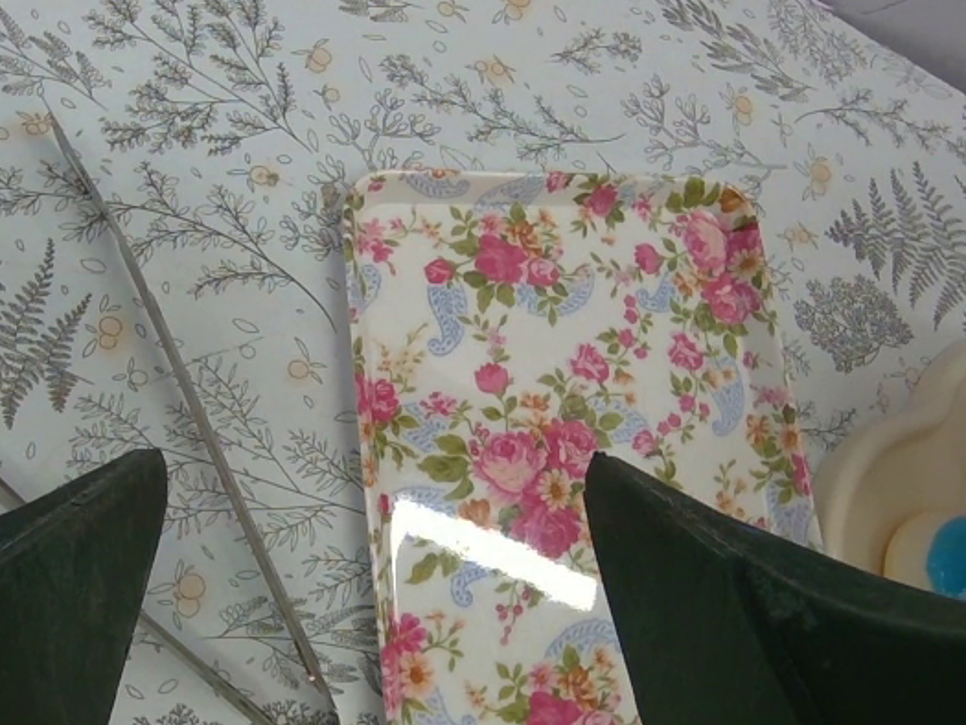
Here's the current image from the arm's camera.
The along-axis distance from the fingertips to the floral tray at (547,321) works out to 156 millimetres.
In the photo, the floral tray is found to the right of the gripper.
